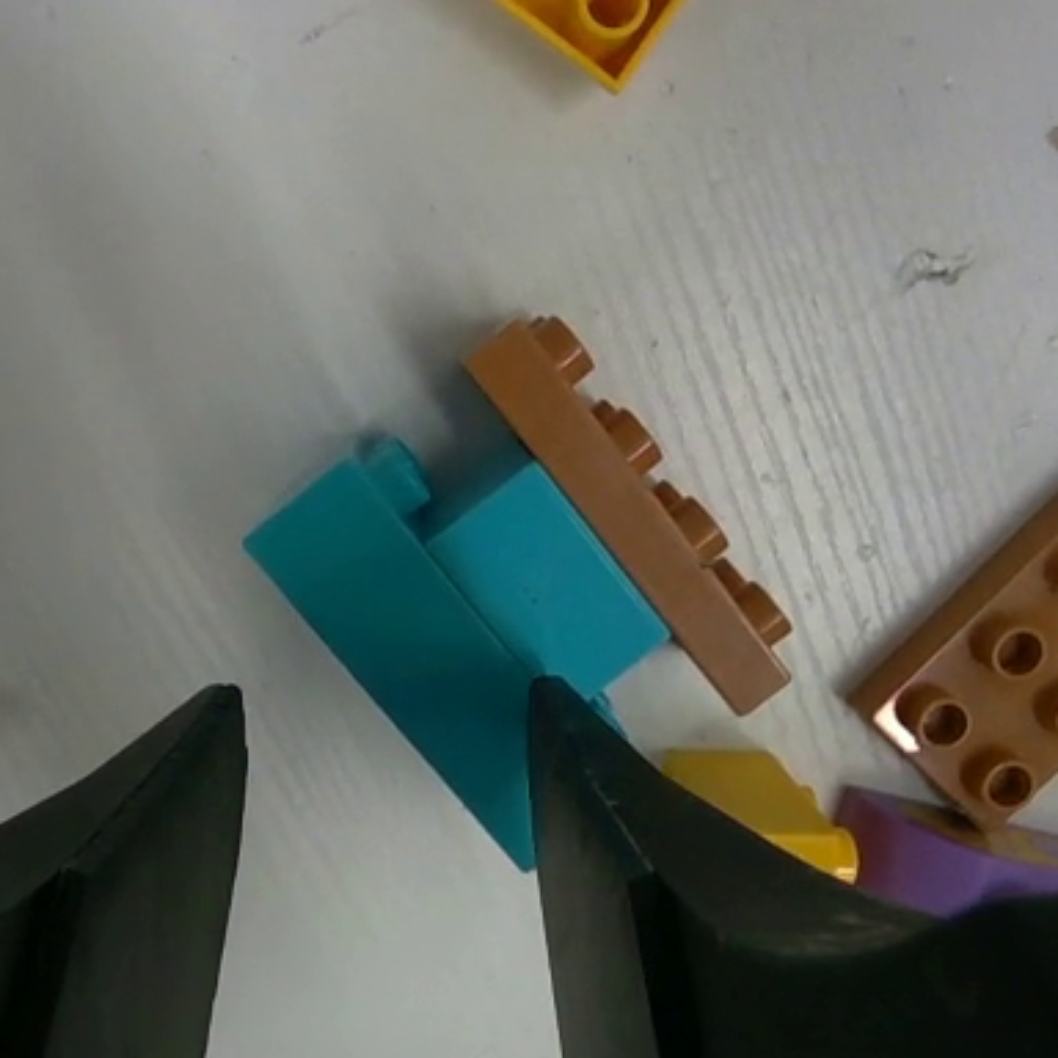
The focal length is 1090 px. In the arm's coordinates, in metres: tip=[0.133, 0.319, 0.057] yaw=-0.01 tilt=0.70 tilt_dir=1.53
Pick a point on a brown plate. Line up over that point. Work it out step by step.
Brown plate: at (626, 519)
Going straight down, the gripper lands at: (386, 701)
Gap right in the picture ≈ 0.033 m
Gap up in the picture ≈ 0.025 m
Picture right, in the arm's axes = (cos(yaw), sin(yaw)) = (cos(-0.01), sin(-0.01)) = (1.000, -0.010)
Picture up, in the arm's axes = (-sin(yaw), cos(yaw)) = (0.010, 1.000)
Move = gap right × picture right + gap up × picture up = 0.033 × (1.000, -0.010) + 0.025 × (0.010, 1.000) = (0.033, 0.025) m
Target = tip + move = (0.133, 0.319) + (0.033, 0.025) = (0.166, 0.344) m
Distance to move = √(0.033² + 0.025²) = 0.041 m
Lined up already (within 0.02 m)? 0.041 ≥ 0.02, so no
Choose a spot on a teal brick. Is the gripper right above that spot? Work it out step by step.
Teal brick: at (461, 618)
Going straight down, the gripper lands at: (386, 701)
Gap right in the picture ≈ 0.011 m
Gap up in the picture ≈ 0.012 m
Picture right, in the arm's axes = (cos(yaw), sin(yaw)) = (cos(-0.01), sin(-0.01)) = (1.000, -0.010)
Picture up, in the arm's axes = (-sin(yaw), cos(yaw)) = (0.010, 1.000)
Move = gap right × picture right + gap up × picture up = 0.011 × (1.000, -0.010) + 0.012 × (0.010, 1.000) = (0.011, 0.012) m
Target = tip + move = (0.133, 0.319) + (0.011, 0.012) = (0.144, 0.331) m
Distance to move = √(0.011² + 0.012²) = 0.016 m
Lined up (within 0.02 m)? 0.016 < 0.02, so yes
